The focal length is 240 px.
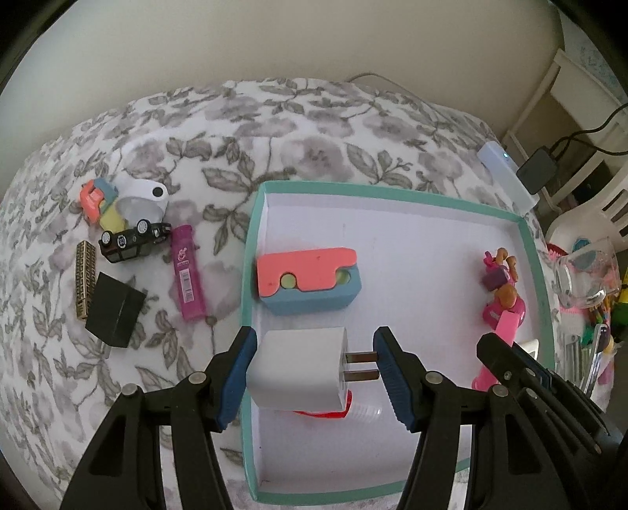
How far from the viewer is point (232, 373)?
81 mm

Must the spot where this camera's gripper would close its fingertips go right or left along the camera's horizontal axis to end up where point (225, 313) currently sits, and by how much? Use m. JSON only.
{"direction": "left", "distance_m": 0.064}

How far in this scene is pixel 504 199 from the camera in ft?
0.80

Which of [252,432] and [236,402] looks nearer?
[236,402]

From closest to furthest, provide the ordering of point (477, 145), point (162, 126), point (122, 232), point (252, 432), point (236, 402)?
point (236, 402), point (252, 432), point (122, 232), point (162, 126), point (477, 145)

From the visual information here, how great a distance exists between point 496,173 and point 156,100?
0.55 metres

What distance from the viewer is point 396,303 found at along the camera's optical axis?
0.584 ft

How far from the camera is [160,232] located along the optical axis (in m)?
0.16

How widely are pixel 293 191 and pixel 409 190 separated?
0.10 metres

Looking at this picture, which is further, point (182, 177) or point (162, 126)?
point (162, 126)

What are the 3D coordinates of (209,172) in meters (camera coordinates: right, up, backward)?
(-0.104, 0.099, -0.213)

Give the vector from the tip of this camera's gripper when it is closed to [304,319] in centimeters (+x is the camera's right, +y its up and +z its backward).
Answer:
(-0.6, 0.0, -3.8)

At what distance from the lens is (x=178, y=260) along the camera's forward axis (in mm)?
169

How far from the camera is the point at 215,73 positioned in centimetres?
28.5

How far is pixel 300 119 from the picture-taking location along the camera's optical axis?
24.9cm

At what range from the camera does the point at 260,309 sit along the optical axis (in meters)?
0.17

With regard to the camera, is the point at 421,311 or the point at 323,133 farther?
the point at 323,133

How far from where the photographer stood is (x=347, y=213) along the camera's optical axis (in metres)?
0.20

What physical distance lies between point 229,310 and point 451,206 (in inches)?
8.44

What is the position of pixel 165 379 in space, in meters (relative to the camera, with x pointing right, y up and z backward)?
(-0.112, -0.083, -0.145)

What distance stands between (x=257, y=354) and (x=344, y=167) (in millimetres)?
195

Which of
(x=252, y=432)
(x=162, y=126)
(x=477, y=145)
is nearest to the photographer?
(x=252, y=432)

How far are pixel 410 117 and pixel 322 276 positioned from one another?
289 millimetres

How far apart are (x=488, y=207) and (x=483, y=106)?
341 mm

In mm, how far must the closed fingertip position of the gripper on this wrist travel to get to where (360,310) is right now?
57

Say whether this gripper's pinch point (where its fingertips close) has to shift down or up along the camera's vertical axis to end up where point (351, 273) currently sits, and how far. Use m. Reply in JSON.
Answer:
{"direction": "up", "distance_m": 0.032}

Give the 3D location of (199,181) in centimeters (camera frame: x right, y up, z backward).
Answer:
(-11.1, 8.7, -20.8)
